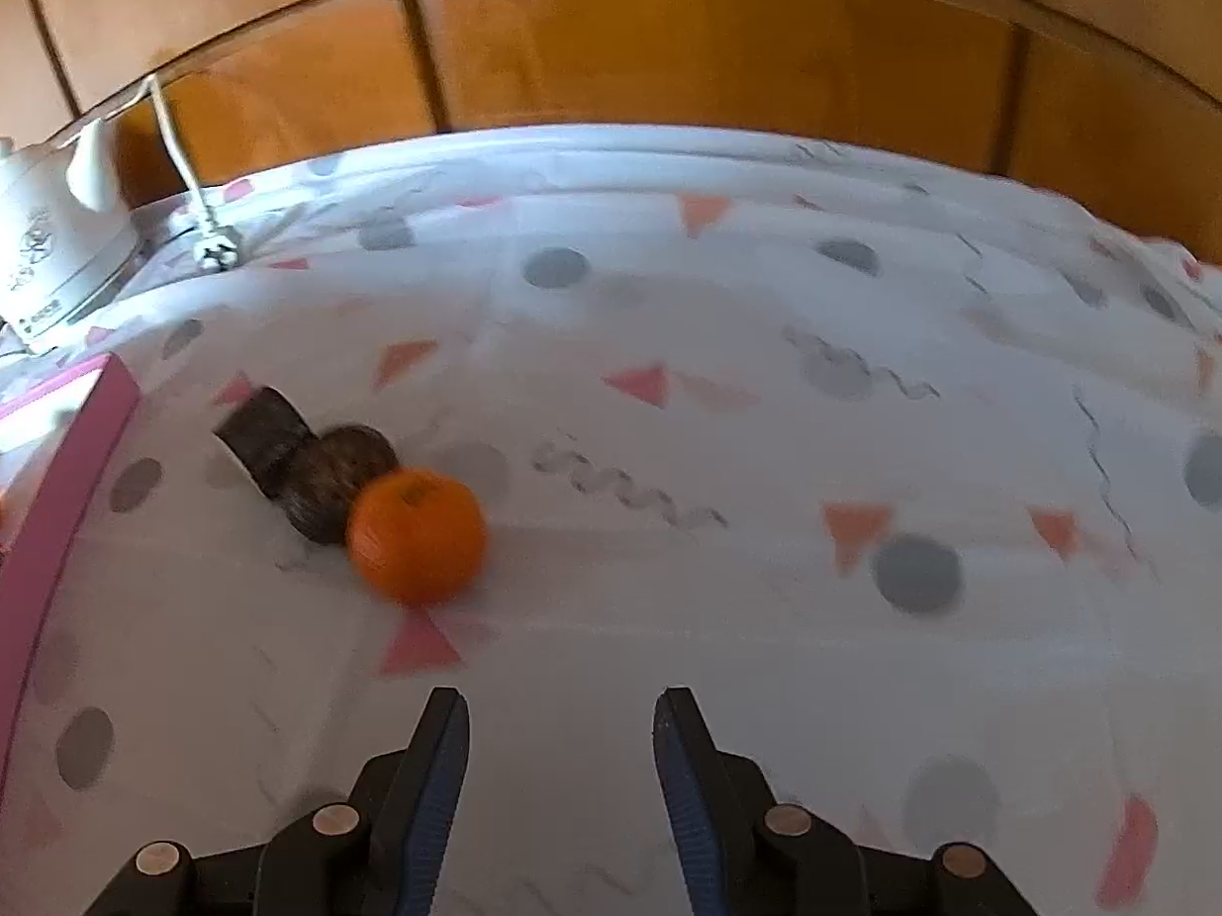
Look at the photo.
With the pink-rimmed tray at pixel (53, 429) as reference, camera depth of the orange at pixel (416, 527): closer.
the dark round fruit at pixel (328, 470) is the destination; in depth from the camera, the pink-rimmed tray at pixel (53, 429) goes closer
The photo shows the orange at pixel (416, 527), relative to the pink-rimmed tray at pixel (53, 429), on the right.
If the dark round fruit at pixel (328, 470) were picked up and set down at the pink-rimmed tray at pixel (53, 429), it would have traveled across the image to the left.
